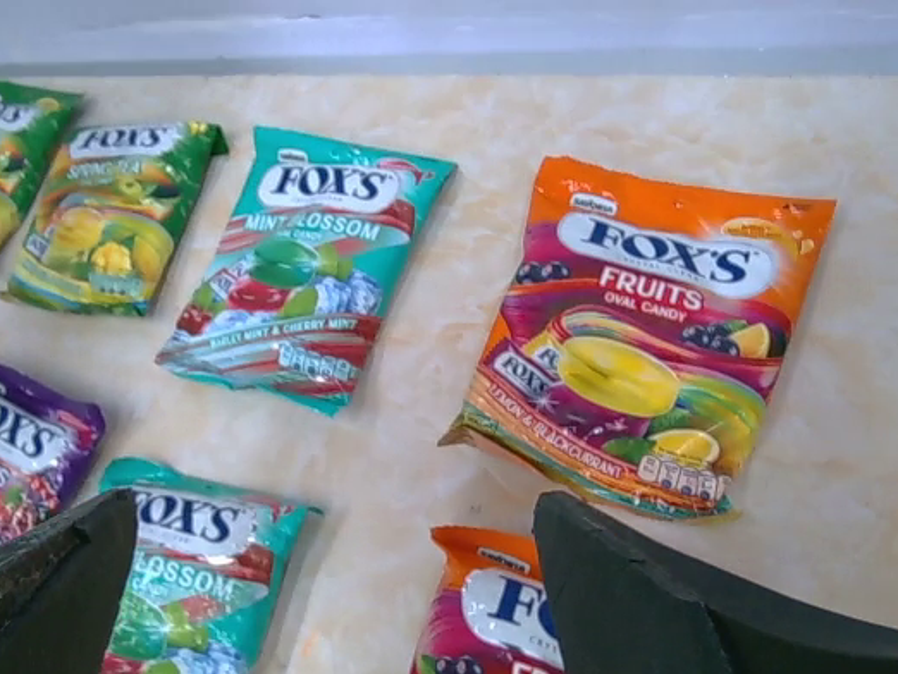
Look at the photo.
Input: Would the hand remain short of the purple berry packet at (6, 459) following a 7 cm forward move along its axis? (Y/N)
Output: Y.
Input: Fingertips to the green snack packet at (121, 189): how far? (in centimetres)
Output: About 36.6 cm.
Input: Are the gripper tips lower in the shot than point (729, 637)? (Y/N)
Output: N.
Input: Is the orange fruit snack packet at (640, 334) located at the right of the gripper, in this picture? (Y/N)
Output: Y.
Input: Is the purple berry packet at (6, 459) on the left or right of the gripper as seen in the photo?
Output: Left.
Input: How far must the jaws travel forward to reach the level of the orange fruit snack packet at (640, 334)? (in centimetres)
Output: About 13.9 cm.
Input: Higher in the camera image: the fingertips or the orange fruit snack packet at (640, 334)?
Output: The orange fruit snack packet at (640, 334).
